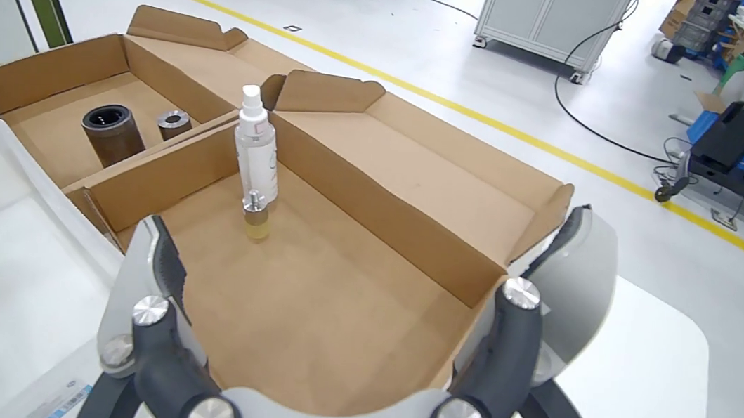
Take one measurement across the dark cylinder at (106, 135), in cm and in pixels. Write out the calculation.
Physical size ≈ 5.2 cm
Edge pixels: (90, 143), (135, 122)
Size in pixels = √((135 − 90)² + (143 − 122)²) = 50 px
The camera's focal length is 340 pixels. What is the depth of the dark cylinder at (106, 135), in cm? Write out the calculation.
Distance = focal length × physical size ÷ size in pixels = 340 × 5.2 ÷ 50 = 35.4 cm
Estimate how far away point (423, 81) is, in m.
2.095
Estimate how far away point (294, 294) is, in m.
0.321
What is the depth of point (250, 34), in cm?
228.6
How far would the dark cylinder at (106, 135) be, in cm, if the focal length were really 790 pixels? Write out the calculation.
Distance = focal length × physical size ÷ size in pixels = 790 × 5.2 ÷ 50 = 82.2 cm
